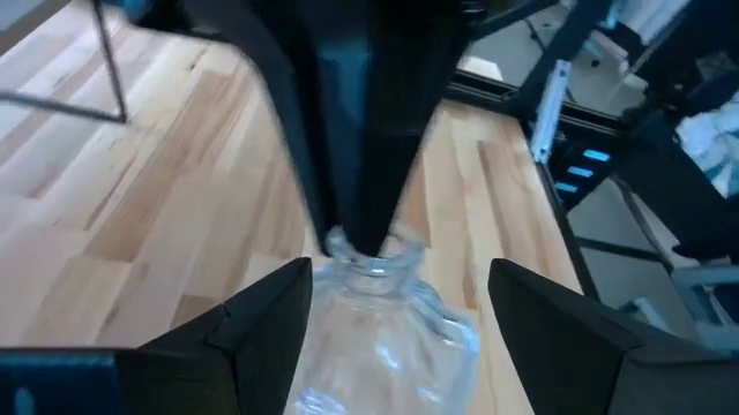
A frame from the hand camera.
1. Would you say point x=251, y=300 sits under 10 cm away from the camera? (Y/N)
Y
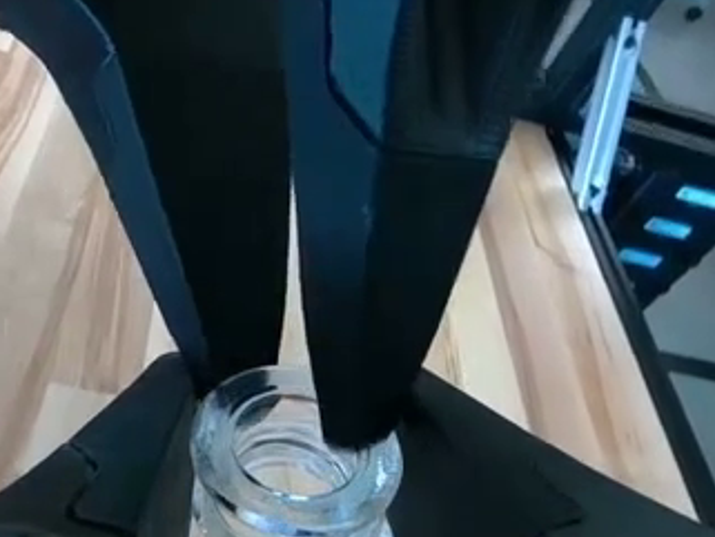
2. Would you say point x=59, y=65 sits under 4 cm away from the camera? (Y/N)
N
